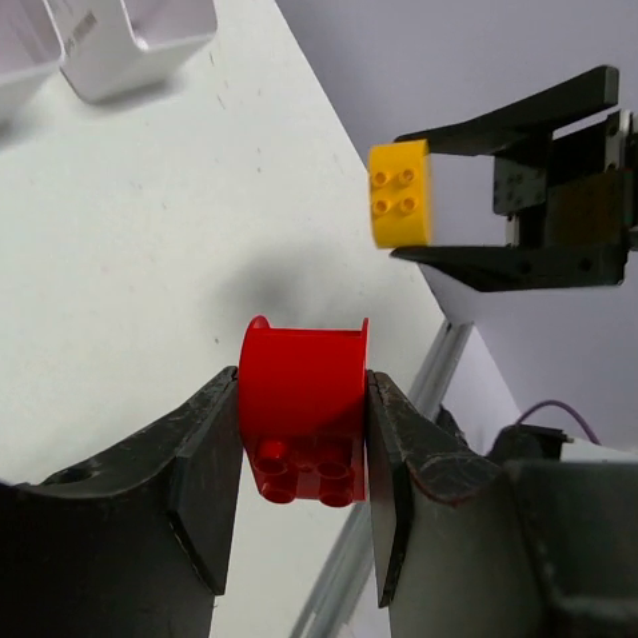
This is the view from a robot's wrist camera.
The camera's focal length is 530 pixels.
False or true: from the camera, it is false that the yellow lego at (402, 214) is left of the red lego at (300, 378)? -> true
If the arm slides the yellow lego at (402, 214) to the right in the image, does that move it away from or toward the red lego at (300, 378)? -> away from
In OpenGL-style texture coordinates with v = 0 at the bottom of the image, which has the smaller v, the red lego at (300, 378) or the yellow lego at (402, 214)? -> the red lego
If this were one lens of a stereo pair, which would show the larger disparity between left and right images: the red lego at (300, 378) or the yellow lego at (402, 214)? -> the red lego
